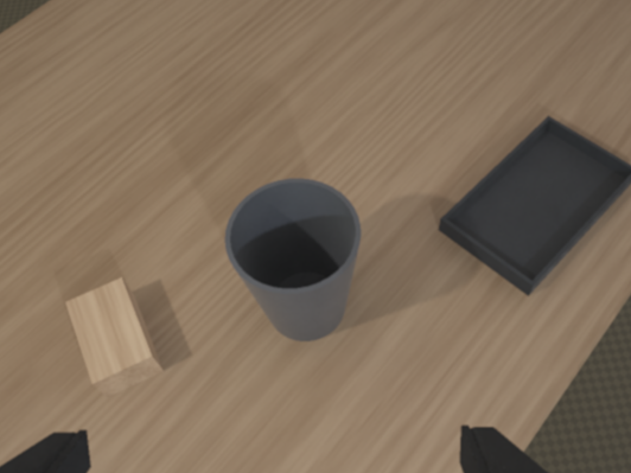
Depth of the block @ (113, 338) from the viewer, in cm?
40.6 cm.
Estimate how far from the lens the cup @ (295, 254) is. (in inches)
17.0 in.
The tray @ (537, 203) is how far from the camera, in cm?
46.6 cm.
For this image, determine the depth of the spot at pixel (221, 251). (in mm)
467 mm.
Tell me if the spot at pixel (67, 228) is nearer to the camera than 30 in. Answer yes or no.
Yes.
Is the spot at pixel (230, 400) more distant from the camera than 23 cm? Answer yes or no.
Yes.
